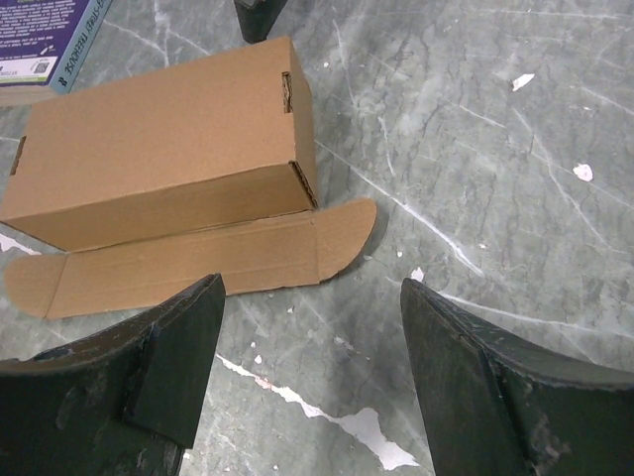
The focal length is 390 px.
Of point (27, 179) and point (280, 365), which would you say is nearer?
point (280, 365)

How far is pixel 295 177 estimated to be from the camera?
0.20 metres

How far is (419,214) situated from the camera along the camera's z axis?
220mm

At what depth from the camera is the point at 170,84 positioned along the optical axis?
0.766 feet

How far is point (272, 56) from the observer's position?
0.730 feet

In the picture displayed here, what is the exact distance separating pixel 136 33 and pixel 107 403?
379mm

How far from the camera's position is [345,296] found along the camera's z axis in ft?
0.69

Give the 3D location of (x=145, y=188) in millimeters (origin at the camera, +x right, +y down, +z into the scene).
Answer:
(-90, -27, 205)

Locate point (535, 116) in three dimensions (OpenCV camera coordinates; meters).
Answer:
(0.130, -0.073, 0.227)

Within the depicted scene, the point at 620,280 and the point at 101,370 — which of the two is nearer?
the point at 101,370

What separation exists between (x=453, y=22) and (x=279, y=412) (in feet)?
0.91

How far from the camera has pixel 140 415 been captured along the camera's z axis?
0.08 meters

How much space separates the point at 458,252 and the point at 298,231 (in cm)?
8.9

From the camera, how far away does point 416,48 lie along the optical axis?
0.881ft

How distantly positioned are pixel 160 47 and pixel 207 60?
0.447 ft

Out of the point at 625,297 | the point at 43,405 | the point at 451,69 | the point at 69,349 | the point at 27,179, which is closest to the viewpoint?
the point at 43,405

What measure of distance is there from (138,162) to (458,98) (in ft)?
0.65

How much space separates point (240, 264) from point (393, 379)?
10.6 centimetres

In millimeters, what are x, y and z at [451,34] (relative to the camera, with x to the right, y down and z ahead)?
(94, -143, 267)

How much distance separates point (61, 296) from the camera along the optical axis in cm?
24.9

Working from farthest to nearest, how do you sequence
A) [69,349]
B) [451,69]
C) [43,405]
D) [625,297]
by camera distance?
[451,69] > [625,297] > [69,349] > [43,405]

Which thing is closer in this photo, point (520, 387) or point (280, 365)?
point (520, 387)

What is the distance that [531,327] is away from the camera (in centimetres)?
18.4
